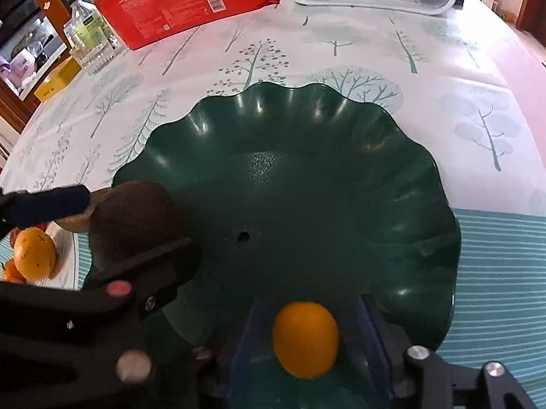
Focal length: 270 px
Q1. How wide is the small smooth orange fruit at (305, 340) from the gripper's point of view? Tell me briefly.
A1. Looks like 31 mm.

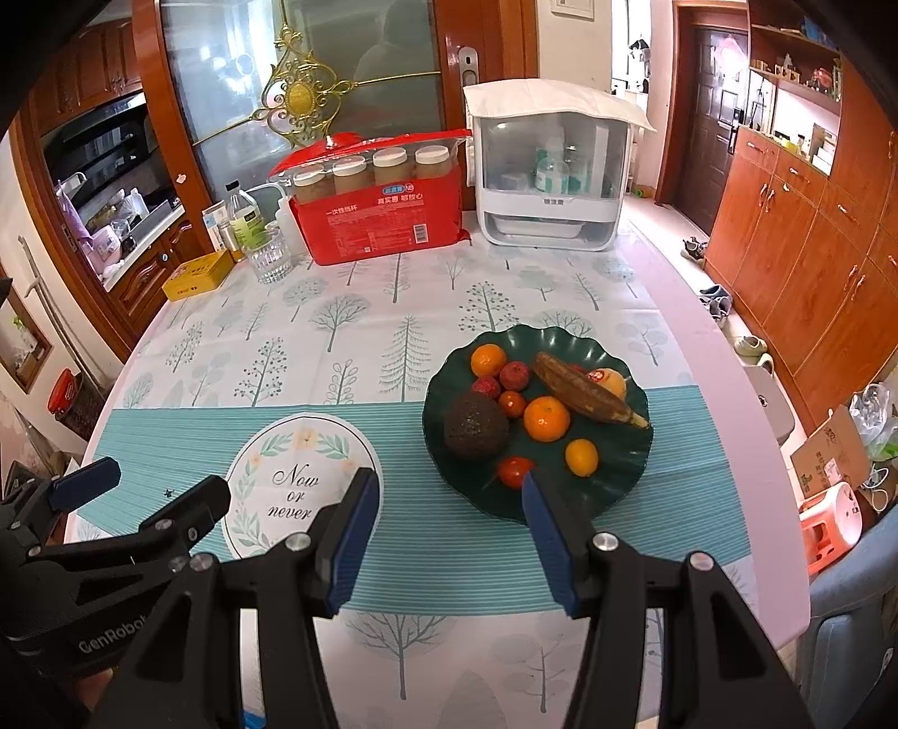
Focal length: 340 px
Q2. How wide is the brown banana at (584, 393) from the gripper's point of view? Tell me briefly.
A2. Looks like 35 mm.

